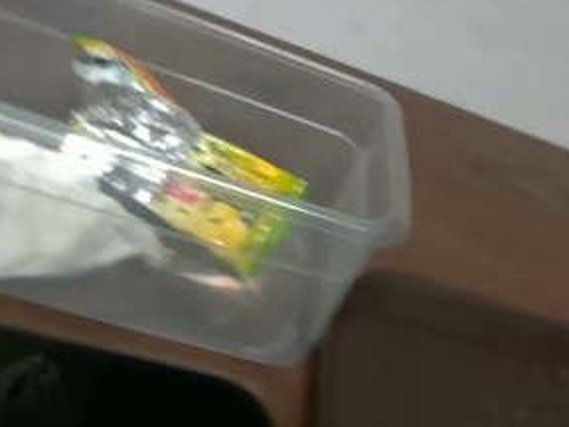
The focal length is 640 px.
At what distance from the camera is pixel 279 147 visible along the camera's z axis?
36.1 cm

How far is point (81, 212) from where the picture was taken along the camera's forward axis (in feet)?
0.86

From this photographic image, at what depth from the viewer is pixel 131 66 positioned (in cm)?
31.3

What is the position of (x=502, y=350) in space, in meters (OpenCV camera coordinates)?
(0.125, 0.078, 0.361)

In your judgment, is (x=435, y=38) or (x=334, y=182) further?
(x=435, y=38)

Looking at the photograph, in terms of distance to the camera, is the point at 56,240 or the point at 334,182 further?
the point at 334,182

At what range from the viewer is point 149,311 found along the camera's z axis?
0.966ft

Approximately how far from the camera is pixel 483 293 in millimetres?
398

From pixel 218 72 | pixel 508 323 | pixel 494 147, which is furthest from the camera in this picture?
pixel 494 147

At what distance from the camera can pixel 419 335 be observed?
352 millimetres

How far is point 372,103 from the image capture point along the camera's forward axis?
337 mm

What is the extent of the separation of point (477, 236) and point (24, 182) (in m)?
0.30

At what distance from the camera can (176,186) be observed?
245 mm

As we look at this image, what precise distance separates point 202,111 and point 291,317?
0.13m

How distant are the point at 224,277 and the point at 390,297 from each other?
12.4cm

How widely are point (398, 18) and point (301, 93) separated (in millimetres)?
276

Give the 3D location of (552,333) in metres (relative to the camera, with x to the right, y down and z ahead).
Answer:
(0.161, 0.072, 0.376)

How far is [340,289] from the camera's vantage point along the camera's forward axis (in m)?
0.27

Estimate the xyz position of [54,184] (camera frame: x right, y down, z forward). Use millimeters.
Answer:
(-87, -12, 257)

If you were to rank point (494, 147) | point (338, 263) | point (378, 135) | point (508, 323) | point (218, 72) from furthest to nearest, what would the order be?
point (494, 147) → point (508, 323) → point (218, 72) → point (378, 135) → point (338, 263)

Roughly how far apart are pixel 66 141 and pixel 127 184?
0.03 m

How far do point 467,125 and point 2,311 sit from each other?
434 millimetres
